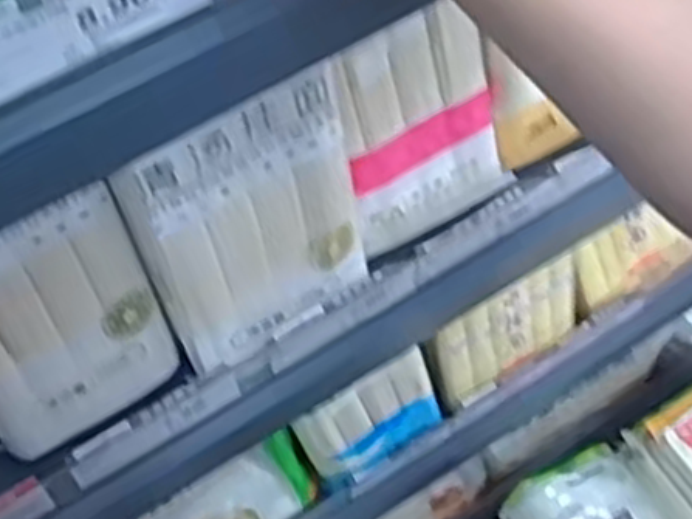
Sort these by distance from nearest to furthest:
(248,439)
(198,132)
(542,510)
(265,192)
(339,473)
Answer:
(198,132)
(265,192)
(248,439)
(339,473)
(542,510)

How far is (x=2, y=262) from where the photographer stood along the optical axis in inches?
20.71

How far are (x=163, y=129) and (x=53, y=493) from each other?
0.743ft

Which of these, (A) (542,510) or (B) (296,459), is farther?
(A) (542,510)

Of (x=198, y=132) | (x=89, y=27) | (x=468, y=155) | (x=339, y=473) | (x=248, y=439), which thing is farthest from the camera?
(x=339, y=473)

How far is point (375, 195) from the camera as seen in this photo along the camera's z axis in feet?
2.154

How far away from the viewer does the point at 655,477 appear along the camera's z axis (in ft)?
3.569

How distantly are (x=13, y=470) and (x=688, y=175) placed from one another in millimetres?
424

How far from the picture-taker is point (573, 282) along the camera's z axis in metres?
0.931

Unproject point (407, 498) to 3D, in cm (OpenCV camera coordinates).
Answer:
(6.4, 24.4, 113.8)

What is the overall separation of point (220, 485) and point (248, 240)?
320mm

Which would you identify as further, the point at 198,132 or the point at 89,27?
the point at 198,132

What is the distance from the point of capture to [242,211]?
55.2 centimetres

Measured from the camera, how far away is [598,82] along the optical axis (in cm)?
36.9

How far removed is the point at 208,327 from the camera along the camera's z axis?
0.595 m

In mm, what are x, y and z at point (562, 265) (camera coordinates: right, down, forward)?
(178, 5, 908)

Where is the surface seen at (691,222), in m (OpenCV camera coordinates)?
(0.126, -0.014, 0.402)

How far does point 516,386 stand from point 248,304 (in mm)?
412

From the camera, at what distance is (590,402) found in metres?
1.191

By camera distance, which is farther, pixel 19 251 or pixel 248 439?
pixel 248 439

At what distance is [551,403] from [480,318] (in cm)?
31.3

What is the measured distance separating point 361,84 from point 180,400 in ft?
0.653

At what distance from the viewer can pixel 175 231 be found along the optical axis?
1.740 ft
